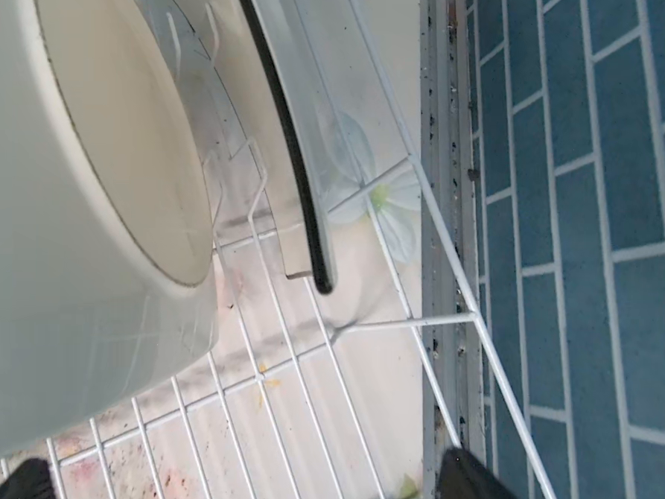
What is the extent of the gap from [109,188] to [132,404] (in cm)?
19.7

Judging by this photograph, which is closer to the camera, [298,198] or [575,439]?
[298,198]

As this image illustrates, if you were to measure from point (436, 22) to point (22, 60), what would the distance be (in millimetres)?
414

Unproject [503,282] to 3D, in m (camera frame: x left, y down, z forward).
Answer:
(-0.133, 0.022, 0.449)

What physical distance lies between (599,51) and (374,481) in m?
0.312

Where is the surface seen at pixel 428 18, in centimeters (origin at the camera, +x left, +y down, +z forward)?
(-8.6, -20.1, 47.3)

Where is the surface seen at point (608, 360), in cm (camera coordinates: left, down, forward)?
(-16.0, 6.0, 35.0)

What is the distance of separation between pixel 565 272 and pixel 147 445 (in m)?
0.297

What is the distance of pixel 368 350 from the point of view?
0.381 meters

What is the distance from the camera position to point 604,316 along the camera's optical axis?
1.158ft

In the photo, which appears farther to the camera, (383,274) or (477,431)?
(477,431)

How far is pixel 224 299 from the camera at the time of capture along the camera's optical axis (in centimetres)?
34.8

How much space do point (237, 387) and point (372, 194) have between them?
0.169 metres

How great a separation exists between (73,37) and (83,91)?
0.021 metres

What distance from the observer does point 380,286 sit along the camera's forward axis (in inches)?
15.44

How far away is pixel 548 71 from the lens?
0.411 meters

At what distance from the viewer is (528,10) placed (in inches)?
17.30

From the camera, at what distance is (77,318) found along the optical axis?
131mm

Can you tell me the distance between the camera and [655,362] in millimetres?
320

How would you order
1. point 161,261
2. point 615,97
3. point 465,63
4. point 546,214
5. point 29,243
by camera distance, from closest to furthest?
point 29,243
point 161,261
point 615,97
point 546,214
point 465,63

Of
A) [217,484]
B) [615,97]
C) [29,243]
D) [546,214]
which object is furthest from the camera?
[546,214]

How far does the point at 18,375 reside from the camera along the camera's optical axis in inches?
4.36
